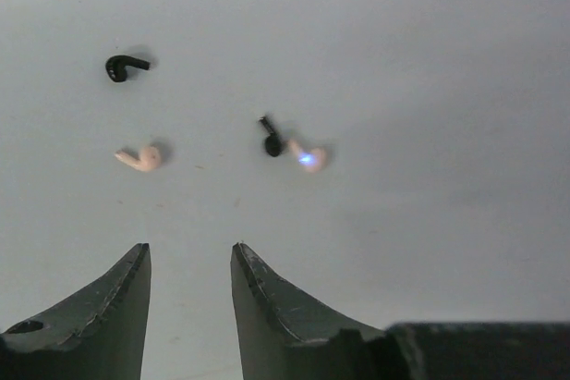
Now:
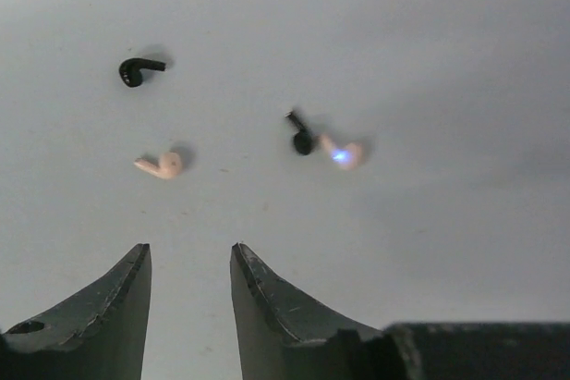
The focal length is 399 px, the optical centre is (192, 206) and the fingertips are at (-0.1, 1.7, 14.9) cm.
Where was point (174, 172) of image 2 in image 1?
[153, 165]
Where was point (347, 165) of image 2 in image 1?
[312, 167]
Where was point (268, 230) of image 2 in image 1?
[238, 225]
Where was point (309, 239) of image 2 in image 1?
[274, 234]
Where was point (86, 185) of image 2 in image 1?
[65, 173]
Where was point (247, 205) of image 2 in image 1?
[219, 200]
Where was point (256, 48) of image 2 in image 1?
[235, 58]
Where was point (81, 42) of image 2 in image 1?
[70, 36]
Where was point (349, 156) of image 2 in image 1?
[314, 160]
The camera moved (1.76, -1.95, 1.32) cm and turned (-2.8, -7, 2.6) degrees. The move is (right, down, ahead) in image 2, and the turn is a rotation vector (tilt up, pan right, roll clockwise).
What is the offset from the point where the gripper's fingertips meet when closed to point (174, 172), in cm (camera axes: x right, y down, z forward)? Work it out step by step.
Match in image 1: (153, 165)
Lens distortion: small
Corrected for the turn = (153, 165) rotated by (2.8, 7, -2.6) degrees = (200, 146)
Parallax in x = 200 − 174 = 26 px
Pixels from centre = 200 − 192 = 8 px
Depth = (focal length × move right − pixels from centre × move ahead) / parallax = (399 × 1.76 − 8 × 1.32) / 26 = (702.24 − 10.56) / 26 = 691.68 / 26 = 26.6 cm
Right of the camera = (x − centre x) × depth / focal length = (174 − 192) × 26.6 / 399 = -1.2 cm
Down from the camera = (y − centre y) × depth / focal length = (172 − 206) × 26.6 / 399 = -2.3 cm
Offset = (right, down, depth) − fingertips = (-1.2, -2.3, 26.6) − (-0.1, 1.7, 14.9) = (-1.1, -4.0, 11.7) cm
Would closing now pinch that exact spot? no
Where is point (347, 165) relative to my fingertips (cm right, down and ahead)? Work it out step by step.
Match in image 1: (312, 167)
Lens distortion: small
Corrected for the turn = (312, 167) rotated by (2.8, 7, -2.6) degrees = (366, 138)
Parallax in y = 138 − 165 = -27 px
Pixels from centre = 138 − 206 = -68 px
Depth = (focal length × move down − pixels from centre × move ahead) / parallax = (399 × (-1.95) − (-68) × 1.32) / (-27) = (-778.05 − (-89.76)) / (-27) = -688.29 / (-27) = 25.5 cm
Right of the camera = (x − centre x) × depth / focal length = (347 − 192) × 25.5 / 399 = 9.9 cm
Down from the camera = (y − centre y) × depth / focal length = (165 − 206) × 25.5 / 399 = -2.6 cm
Offset = (right, down, depth) − fingertips = (9.9, -2.6, 25.5) − (-0.1, 1.7, 14.9) = (10.0, -4.3, 10.6) cm
Would closing now pinch that exact spot? no
